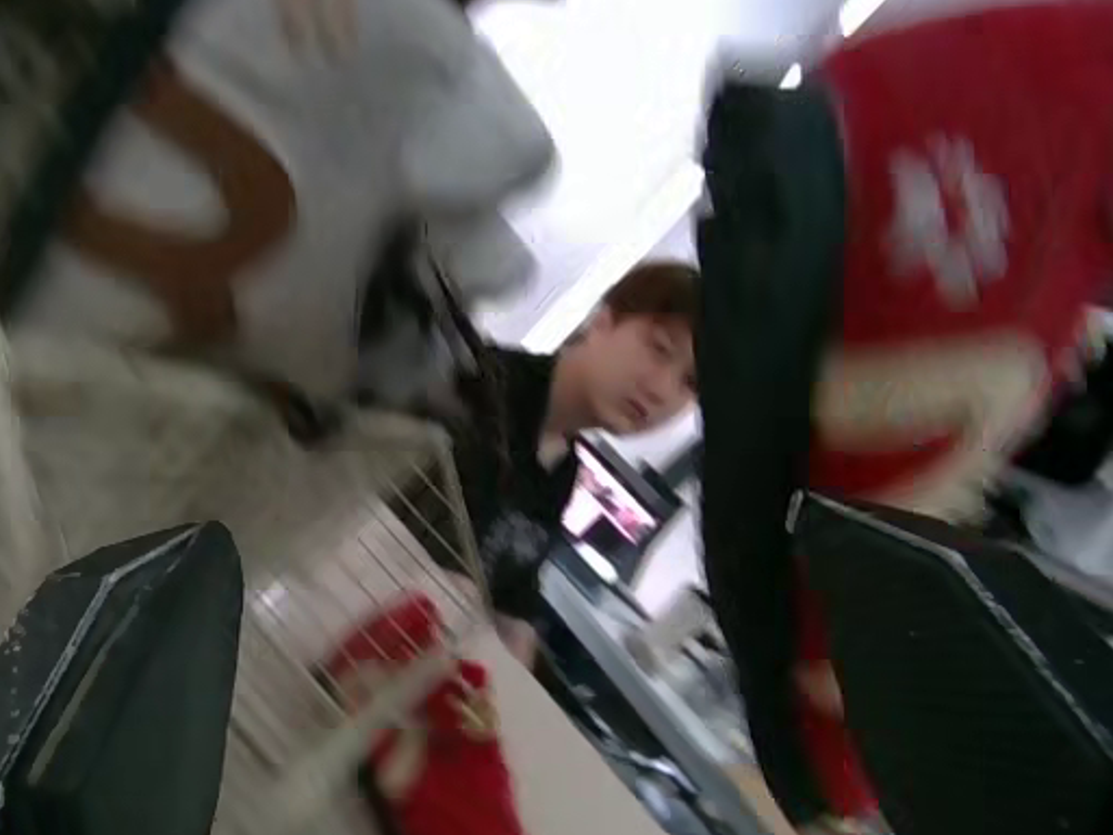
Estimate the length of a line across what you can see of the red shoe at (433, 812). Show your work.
Actual size ~ 6.7 cm
Endpoints: (380, 825), (512, 793)
Size in pixels = sqrt((512 - 380)**2 + (825 - 793)**2) = 136 px
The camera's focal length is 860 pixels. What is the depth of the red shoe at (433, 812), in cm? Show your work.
Depth = focal length * actual size / size in pixels = 860 * 6.7 / 136 = 42.4 cm
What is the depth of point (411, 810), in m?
0.399
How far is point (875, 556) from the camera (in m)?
0.084
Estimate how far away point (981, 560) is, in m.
0.073
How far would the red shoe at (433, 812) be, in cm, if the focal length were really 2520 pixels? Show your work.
Depth = focal length * actual size / size in pixels = 2520 * 6.7 / 136 = 124.1 cm
